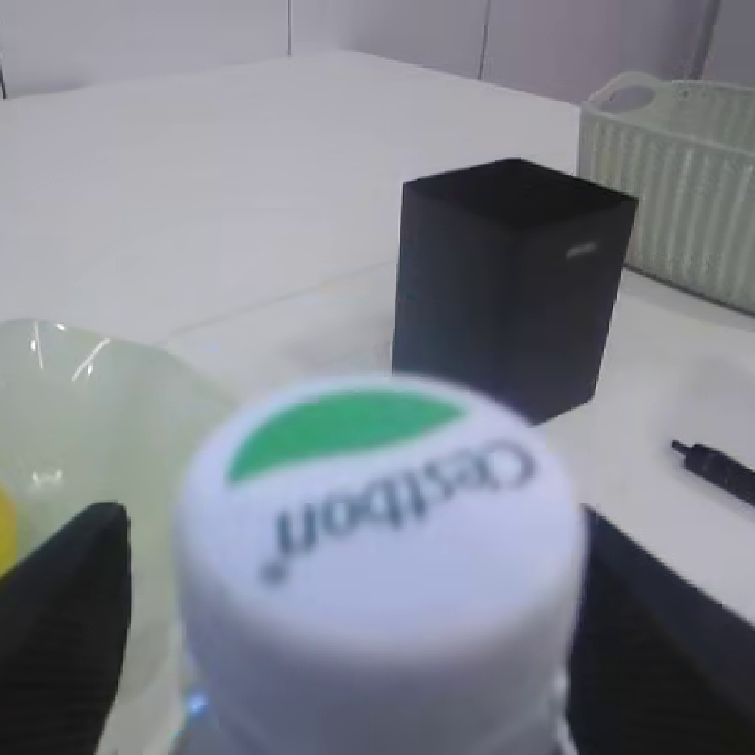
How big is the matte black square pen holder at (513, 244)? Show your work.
Physical size ~ 9.7 cm
Edge pixels: (399, 261), (611, 310)
Size in the image = sqrt((611 - 399)**2 + (310 - 261)**2) = 218 px
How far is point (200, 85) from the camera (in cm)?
93.7
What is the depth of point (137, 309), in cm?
46.0
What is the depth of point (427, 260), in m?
0.341
